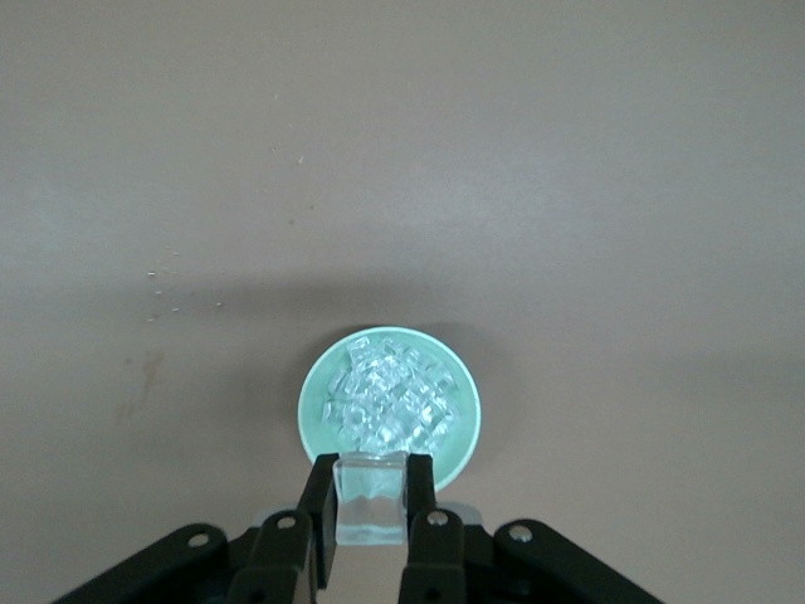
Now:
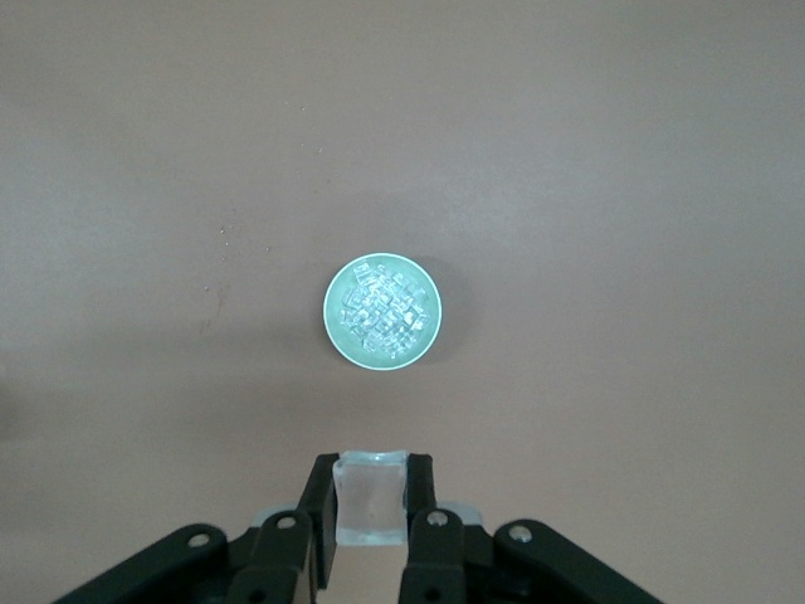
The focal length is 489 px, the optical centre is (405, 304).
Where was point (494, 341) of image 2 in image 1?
[550, 447]
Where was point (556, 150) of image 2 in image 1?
[653, 170]
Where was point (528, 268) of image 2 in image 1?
[604, 343]
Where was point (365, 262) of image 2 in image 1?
[364, 336]
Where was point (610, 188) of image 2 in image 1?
[730, 228]
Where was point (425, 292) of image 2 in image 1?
[453, 379]
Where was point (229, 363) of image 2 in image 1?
[159, 470]
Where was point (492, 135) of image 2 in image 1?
[559, 144]
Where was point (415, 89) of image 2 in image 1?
[446, 71]
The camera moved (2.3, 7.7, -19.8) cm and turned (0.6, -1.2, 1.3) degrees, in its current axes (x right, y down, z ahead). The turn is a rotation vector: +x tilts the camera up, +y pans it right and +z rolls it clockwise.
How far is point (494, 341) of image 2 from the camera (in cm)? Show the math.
Same point in image 1: (550, 447)
Lens distortion: small
With the camera's turn undone = (550, 447) rotated by (-0.6, 1.2, -1.3) degrees = (565, 450)
Parallax in y = 450 - 341 = 109 px
Pixels from centre = 450 - 304 = 146 px
Depth = (focal length * move down - pixels from centre * move ahead) / parallax = (489 * 7.7 - 146 * (-19.8)) / 109 = (3765.3 - (-2890.8)) / 109 = 6656.1 / 109 = 61.1 cm
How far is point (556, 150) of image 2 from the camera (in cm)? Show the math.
Same point in image 1: (653, 170)
Lens distortion: small
With the camera's turn undone = (653, 170) rotated by (-0.6, 1.2, -1.3) degrees = (662, 168)
Parallax in x = 662 - 556 = 106 px
Pixels from centre = 662 - 405 = 257 px
Depth = (focal length * move right - pixels from centre * move ahead) / parallax = (489 * 2.3 - 257 * (-19.8)) / 106 = (1124.7 - (-5088.6)) / 106 = 6213.3 / 106 = 58.6 cm
